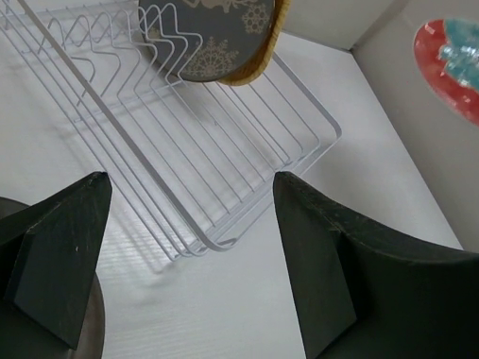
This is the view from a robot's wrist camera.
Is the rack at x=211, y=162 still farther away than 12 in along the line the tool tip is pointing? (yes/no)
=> No.
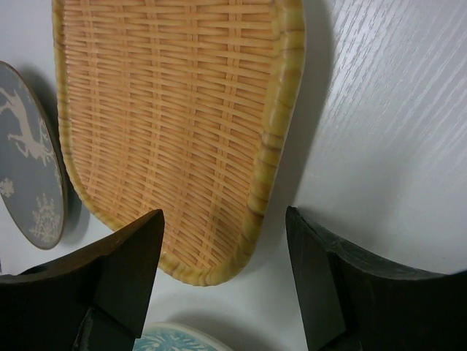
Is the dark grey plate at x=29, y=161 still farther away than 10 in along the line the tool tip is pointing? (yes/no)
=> No.
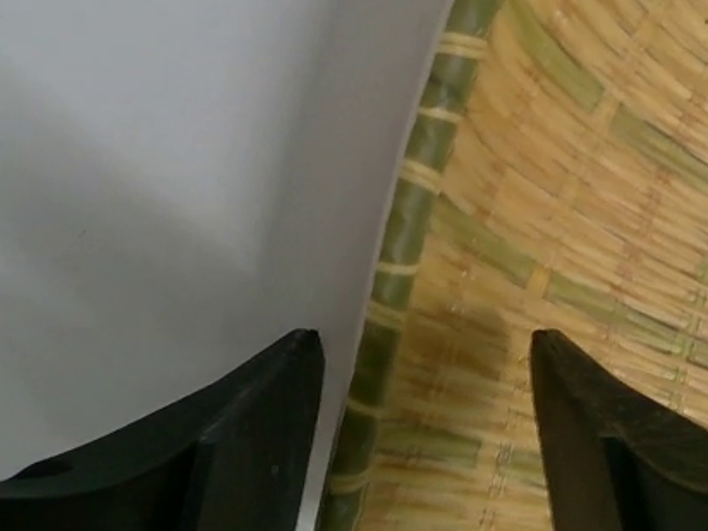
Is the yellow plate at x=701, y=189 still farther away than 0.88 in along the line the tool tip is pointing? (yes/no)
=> Yes.
